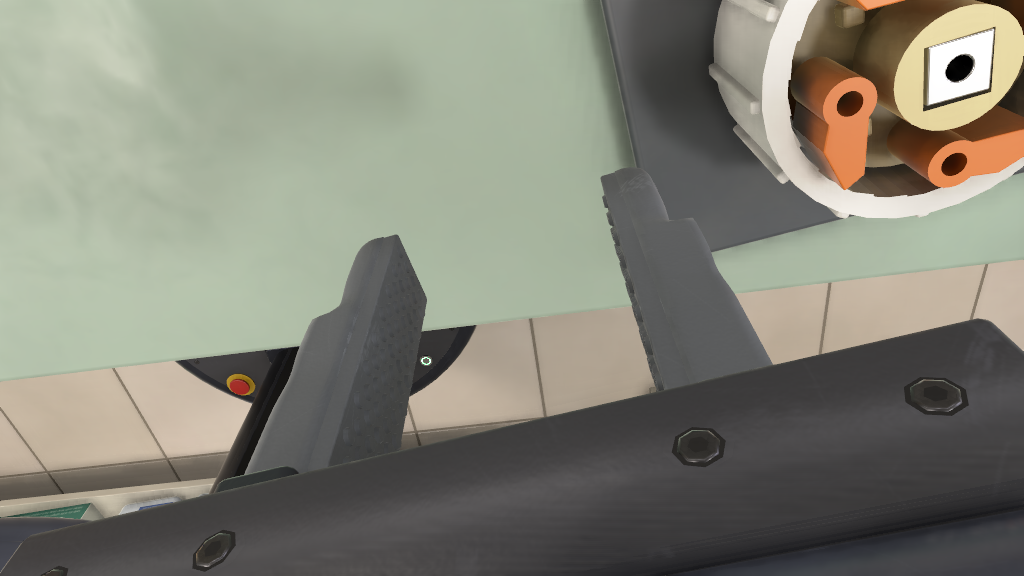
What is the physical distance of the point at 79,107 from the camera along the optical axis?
0.245 meters

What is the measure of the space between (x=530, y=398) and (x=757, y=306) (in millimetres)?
530

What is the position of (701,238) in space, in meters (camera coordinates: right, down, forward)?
(0.033, -0.009, 0.112)

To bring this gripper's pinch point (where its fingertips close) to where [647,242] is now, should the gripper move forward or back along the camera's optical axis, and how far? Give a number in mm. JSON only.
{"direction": "back", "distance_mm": 40}

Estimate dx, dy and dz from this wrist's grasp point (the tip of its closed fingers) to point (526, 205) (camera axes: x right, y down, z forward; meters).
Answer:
(0.007, -0.022, 0.112)

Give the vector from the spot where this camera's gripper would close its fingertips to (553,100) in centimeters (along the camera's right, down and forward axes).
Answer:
(1.6, -5.9, 8.9)

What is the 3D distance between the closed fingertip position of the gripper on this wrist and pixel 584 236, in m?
0.124

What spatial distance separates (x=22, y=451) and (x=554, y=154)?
1.817 m

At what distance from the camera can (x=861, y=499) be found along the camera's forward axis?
51 mm

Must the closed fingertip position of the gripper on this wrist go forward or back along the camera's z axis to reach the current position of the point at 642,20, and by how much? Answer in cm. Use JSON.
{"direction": "forward", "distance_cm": 6.3}

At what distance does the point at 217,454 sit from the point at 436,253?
1.517 metres

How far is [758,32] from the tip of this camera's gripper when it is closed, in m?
0.096

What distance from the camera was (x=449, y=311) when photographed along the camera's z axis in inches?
11.60

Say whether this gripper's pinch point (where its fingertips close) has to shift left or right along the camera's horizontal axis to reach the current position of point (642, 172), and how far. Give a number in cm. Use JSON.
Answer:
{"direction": "right", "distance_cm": 2.9}

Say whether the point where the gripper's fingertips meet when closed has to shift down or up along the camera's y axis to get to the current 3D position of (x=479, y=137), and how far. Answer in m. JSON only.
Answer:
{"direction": "up", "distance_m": 0.047}

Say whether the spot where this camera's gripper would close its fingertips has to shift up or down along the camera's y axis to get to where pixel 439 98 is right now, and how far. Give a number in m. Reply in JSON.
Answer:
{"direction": "up", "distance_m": 0.060}

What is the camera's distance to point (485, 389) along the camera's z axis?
1468mm

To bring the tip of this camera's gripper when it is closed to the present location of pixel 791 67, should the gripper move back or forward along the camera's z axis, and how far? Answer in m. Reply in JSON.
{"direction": "forward", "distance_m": 0.023}

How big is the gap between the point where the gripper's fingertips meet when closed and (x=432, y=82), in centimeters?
11.1

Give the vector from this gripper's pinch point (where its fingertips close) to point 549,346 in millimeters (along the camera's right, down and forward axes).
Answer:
(82, 137, 1250)
